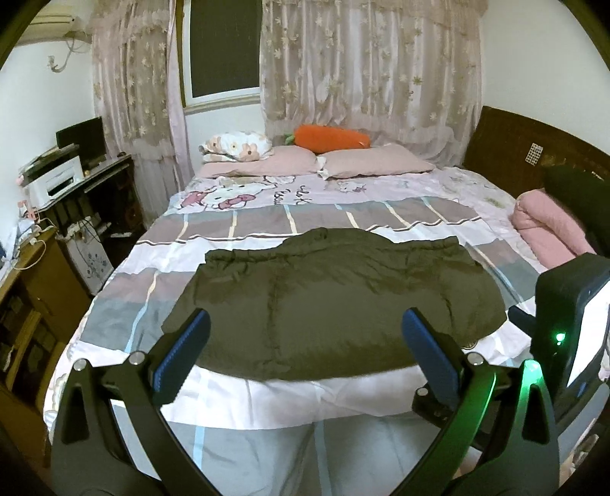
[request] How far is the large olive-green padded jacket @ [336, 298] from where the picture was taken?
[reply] 31.6 centimeters.
